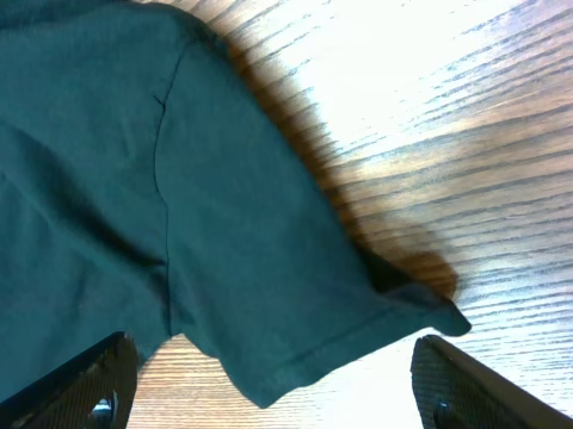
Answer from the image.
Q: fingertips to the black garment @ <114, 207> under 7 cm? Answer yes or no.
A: No.
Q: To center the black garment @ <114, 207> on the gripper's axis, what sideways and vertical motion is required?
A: Left: 9.5 cm; down: 2.1 cm.
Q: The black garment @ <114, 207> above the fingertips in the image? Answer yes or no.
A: Yes.
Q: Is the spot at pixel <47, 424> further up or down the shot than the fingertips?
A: Down.
